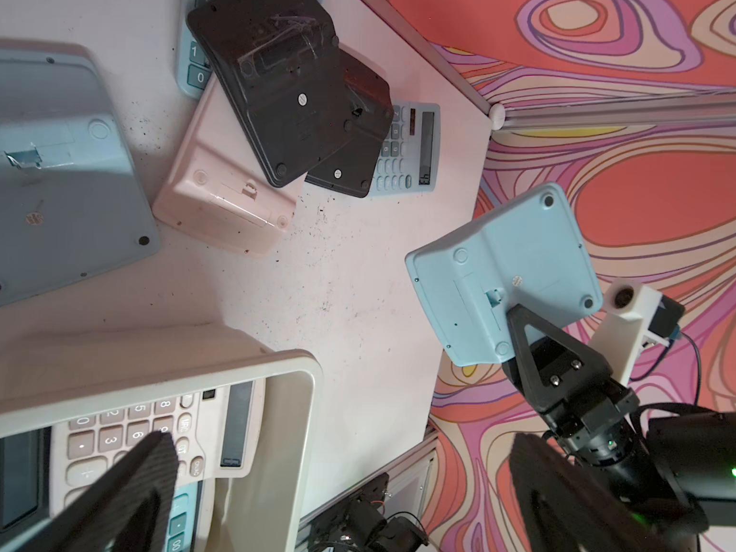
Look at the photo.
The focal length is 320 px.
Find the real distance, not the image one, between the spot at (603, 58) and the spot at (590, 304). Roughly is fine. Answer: 0.41 m
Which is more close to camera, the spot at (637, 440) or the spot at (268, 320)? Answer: the spot at (637, 440)
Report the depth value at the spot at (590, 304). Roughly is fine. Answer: 0.29 m
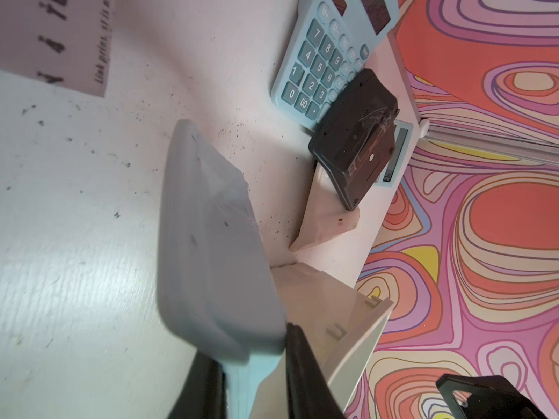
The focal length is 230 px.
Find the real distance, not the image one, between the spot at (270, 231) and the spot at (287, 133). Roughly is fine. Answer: 0.12 m
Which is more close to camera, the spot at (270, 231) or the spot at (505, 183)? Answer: the spot at (270, 231)
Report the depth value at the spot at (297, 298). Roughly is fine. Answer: 0.28 m
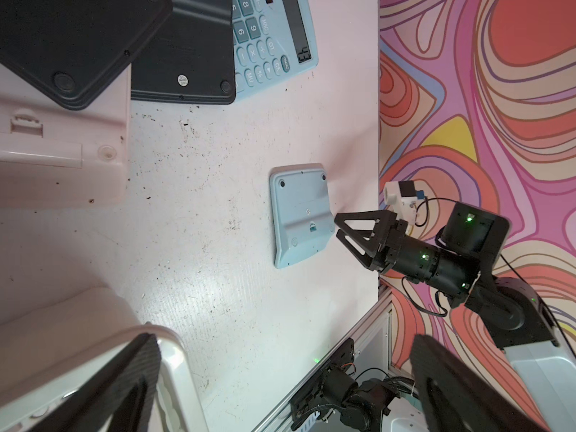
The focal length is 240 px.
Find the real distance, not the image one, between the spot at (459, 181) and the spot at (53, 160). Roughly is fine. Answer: 0.62 m
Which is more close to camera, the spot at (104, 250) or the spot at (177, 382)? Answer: the spot at (177, 382)
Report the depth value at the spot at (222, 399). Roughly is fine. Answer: 0.36 m
